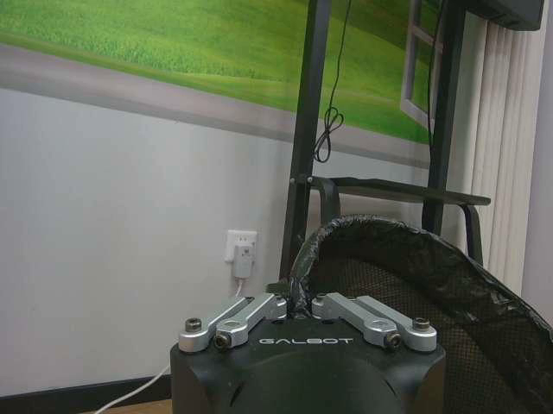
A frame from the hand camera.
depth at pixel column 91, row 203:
74.9 centimetres.
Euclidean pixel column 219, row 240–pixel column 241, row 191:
14.2 centimetres.
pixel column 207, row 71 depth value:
84.3 centimetres.
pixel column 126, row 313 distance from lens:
79.9 centimetres.
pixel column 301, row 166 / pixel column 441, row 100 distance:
58.7 centimetres.
